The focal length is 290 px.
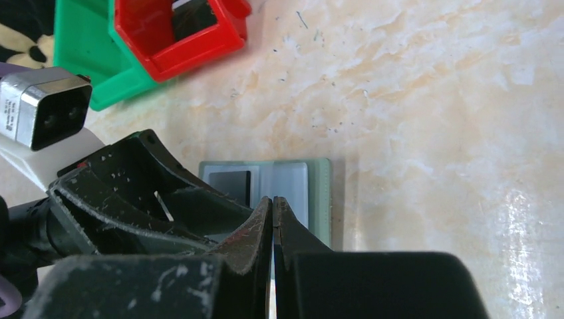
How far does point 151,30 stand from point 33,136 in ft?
0.674

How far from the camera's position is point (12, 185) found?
1.726 ft

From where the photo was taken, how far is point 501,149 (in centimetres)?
19.2

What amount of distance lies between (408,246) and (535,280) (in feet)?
0.242

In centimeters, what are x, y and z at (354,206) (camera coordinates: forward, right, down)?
(23.3, 5.8, 3.6)

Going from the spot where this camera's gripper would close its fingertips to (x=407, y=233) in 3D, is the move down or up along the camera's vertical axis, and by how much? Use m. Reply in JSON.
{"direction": "down", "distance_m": 0.033}

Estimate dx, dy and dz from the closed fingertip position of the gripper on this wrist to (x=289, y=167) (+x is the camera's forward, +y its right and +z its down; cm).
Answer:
(8.7, 1.0, -1.5)

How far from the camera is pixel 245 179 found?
0.271 m

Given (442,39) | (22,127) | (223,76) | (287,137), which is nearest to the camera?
(22,127)

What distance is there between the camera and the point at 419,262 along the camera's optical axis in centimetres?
3.3

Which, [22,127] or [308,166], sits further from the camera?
[308,166]

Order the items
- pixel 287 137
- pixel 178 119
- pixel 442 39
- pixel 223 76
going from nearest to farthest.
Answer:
pixel 442 39
pixel 287 137
pixel 223 76
pixel 178 119

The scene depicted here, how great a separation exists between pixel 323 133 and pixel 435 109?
0.293ft

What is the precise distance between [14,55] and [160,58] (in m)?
0.357

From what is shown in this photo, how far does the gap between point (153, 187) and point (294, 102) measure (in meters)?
0.144

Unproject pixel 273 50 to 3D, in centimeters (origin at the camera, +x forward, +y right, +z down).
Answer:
(29.1, -0.9, -11.2)

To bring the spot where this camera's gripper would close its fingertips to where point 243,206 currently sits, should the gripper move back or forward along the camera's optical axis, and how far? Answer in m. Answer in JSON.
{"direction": "forward", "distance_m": 0.081}

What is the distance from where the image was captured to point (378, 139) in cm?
23.1

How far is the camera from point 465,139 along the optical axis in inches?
7.96

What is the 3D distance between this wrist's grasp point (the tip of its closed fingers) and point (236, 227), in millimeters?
99

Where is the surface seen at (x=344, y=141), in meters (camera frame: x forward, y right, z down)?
(0.243, 0.053, -0.017)

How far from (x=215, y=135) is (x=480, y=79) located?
0.242 m

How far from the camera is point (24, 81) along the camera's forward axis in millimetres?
157

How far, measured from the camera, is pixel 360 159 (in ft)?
0.772

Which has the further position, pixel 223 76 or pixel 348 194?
pixel 223 76

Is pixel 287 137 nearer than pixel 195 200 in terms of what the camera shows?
No

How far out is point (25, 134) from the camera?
164 millimetres
